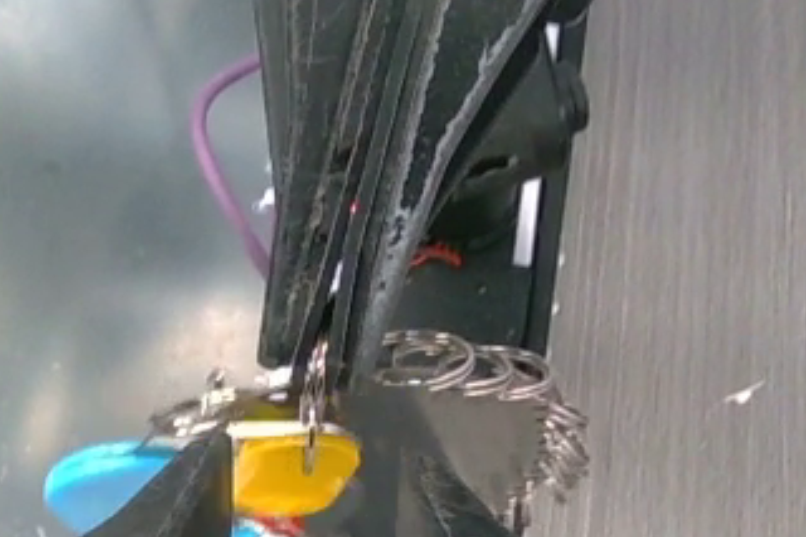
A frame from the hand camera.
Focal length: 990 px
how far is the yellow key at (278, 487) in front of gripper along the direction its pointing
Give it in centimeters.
1.2 centimeters more.

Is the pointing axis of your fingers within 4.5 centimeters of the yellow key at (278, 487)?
yes

